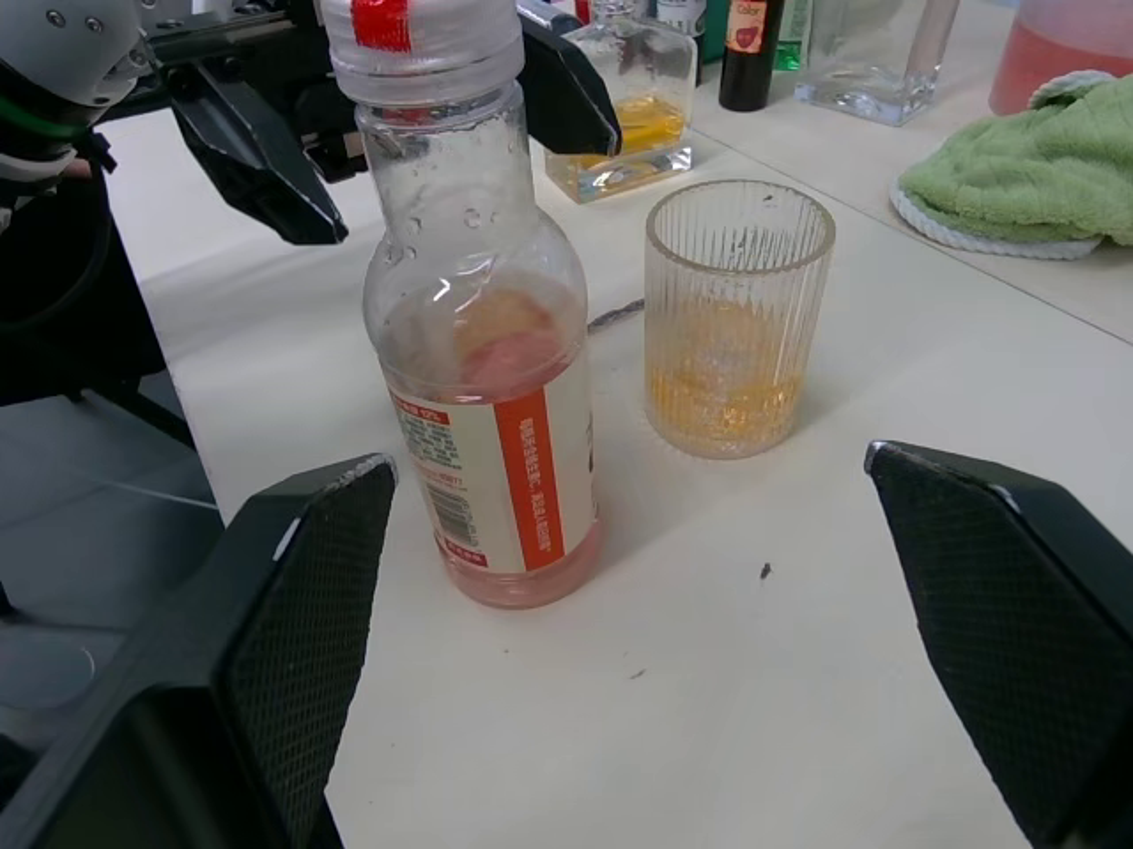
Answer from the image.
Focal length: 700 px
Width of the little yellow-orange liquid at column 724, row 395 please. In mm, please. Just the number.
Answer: 62
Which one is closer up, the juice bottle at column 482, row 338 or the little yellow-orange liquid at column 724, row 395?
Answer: juice bottle
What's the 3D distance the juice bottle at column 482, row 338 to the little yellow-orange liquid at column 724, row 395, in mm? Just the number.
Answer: 131
